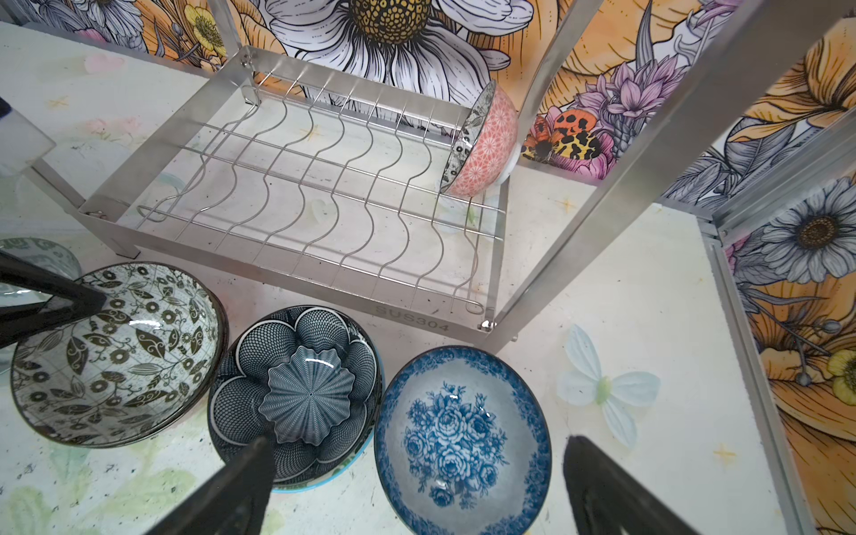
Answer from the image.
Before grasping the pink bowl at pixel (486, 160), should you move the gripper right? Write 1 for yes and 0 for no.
1
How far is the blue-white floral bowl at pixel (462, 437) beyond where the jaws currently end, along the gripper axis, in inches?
4.1 in.
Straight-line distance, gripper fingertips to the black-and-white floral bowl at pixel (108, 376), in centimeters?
27.6 cm.
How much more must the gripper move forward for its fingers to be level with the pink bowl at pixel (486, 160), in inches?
9.7 in.
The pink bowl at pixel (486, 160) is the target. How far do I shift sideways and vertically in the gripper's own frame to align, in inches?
Right by 2.7 in, up by 2.2 in.
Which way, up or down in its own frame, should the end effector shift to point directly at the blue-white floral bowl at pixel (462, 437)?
Down.
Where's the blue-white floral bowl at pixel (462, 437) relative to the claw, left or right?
Right.
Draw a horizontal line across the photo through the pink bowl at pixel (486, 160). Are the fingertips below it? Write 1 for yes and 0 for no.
1.
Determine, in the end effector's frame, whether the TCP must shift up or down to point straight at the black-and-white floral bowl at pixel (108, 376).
Down.
